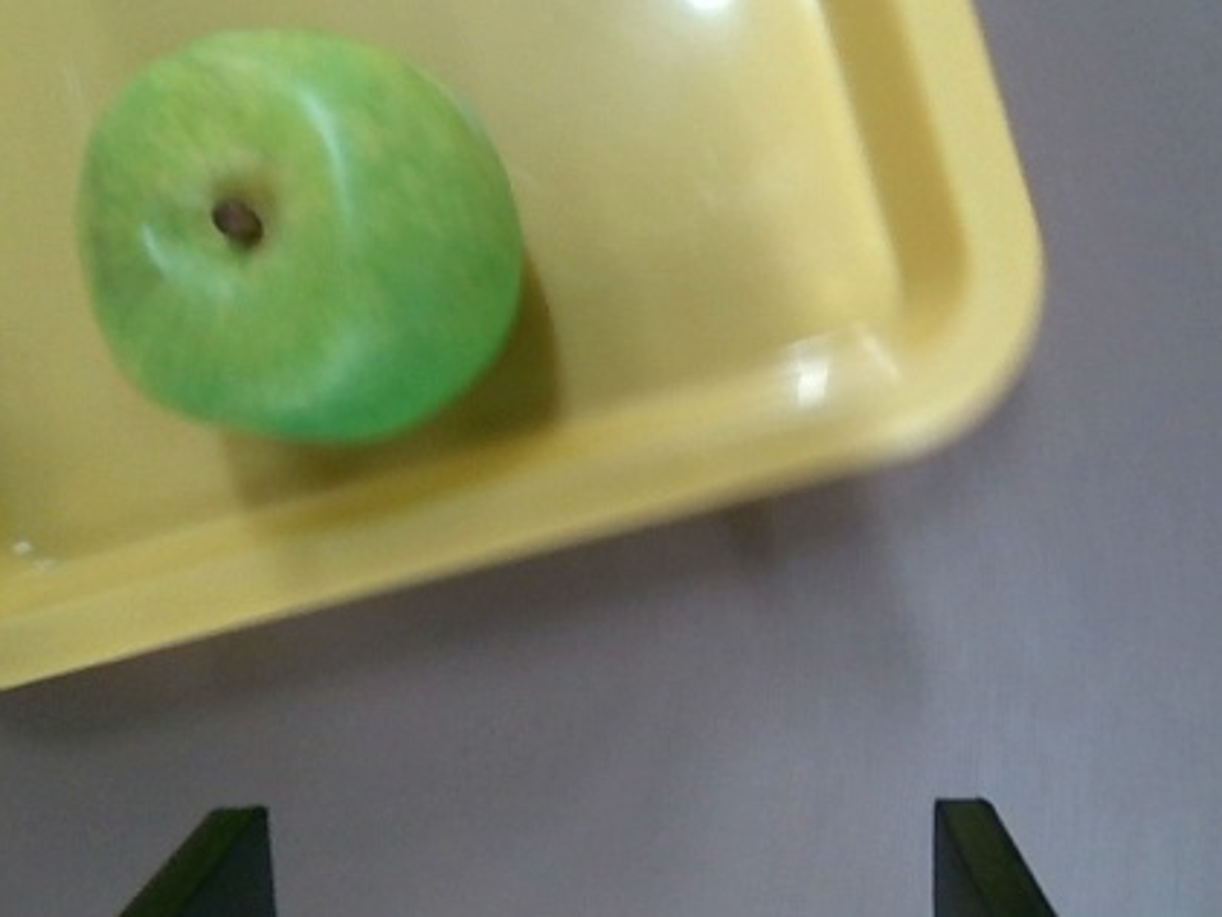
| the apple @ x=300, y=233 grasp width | 8 cm |
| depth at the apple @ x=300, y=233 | 19 cm |
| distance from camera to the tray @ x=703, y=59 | 25 cm |
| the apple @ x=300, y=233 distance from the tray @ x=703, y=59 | 11 cm |
